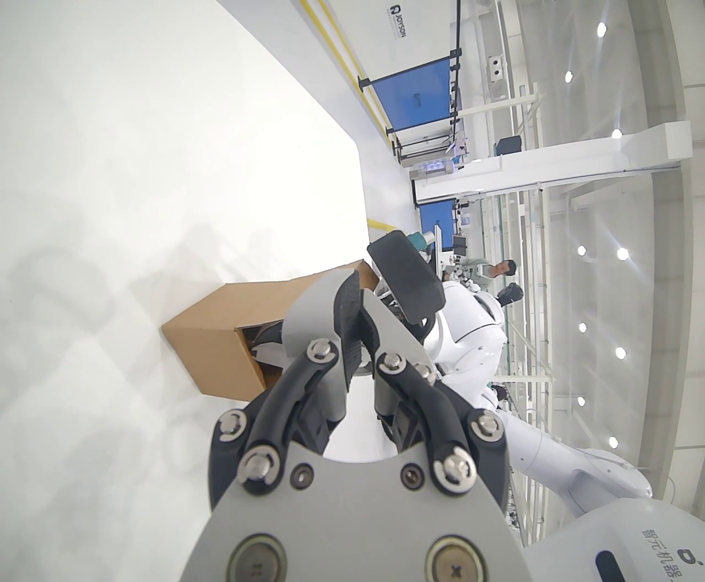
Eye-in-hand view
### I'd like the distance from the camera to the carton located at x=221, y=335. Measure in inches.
~7.6 in.

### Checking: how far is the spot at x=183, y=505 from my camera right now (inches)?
~8.7 in.

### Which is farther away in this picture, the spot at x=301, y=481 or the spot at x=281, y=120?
The spot at x=281, y=120.

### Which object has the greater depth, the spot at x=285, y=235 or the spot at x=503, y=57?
The spot at x=503, y=57.

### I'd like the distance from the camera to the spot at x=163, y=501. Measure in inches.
~8.0 in.

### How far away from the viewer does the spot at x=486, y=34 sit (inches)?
~169.3 in.

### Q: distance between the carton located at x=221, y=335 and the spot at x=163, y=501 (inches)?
~6.1 in.

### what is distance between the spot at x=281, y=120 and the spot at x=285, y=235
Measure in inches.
~7.2 in.

